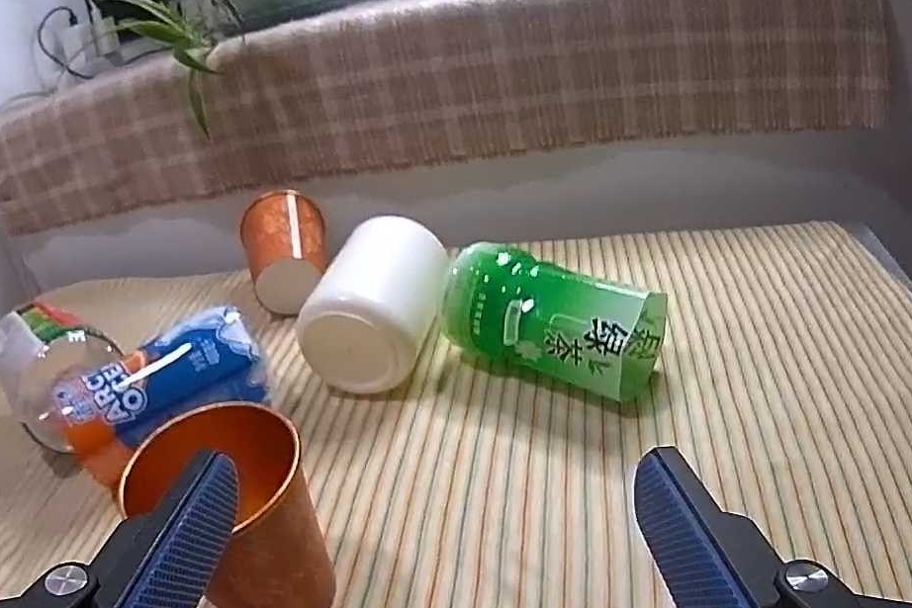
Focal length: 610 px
### A tool is carried from the white cup at x=362, y=327 straight over to the green tea bottle at x=577, y=327. Does it head left or right in the picture?
right

### For a person standing opposite the camera and facing it, which side of the white cup at x=362, y=327 is the green tea bottle at x=577, y=327 on from their point of view, left or right?
left

### Stretching a string straight from the camera to each, which of the green tea bottle at x=577, y=327 or the copper-orange metal cup at x=280, y=229 needs less string?
the green tea bottle

### Which wording, farther from or closer to, turns 'the copper-orange metal cup at x=280, y=229 is ___ the lens than the green tea bottle at x=577, y=327' into a correct statement?
farther from

